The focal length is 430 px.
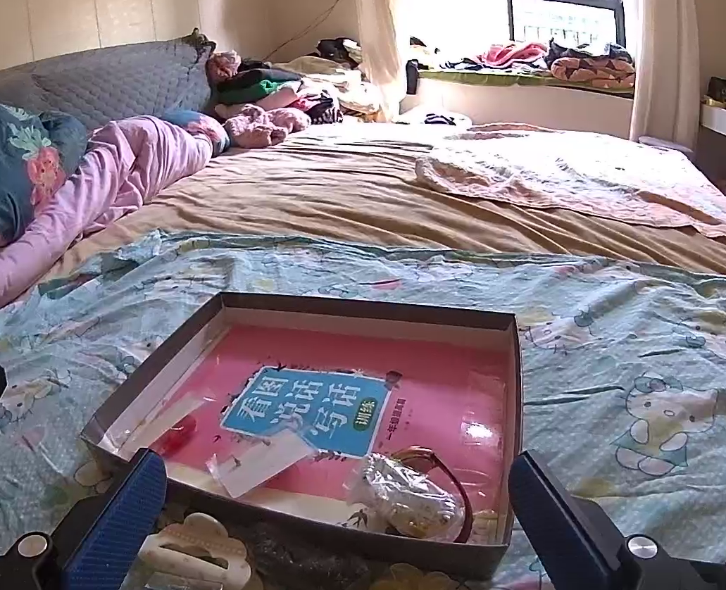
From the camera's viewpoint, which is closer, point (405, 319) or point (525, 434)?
point (525, 434)

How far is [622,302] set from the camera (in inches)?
16.83

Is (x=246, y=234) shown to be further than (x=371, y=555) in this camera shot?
Yes

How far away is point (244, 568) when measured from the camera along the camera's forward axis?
19.2cm

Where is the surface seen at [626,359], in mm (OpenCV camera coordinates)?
(244, 53, 343)

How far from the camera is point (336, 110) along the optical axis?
2170 mm

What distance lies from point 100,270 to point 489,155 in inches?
38.11

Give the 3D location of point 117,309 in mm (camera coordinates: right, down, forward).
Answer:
(-331, 14, 520)

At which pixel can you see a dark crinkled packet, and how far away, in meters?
(313,560), 0.195 meters

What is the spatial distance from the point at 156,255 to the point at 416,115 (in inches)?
89.51

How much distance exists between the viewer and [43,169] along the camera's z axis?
62.0 cm

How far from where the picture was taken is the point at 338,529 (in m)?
0.201

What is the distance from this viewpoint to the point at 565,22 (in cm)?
257.6

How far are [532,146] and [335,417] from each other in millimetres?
1193

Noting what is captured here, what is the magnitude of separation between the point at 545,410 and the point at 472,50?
310.4 centimetres

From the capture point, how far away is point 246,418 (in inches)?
12.85

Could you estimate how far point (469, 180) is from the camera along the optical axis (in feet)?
2.762

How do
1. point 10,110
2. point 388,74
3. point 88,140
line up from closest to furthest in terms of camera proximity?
point 10,110, point 88,140, point 388,74
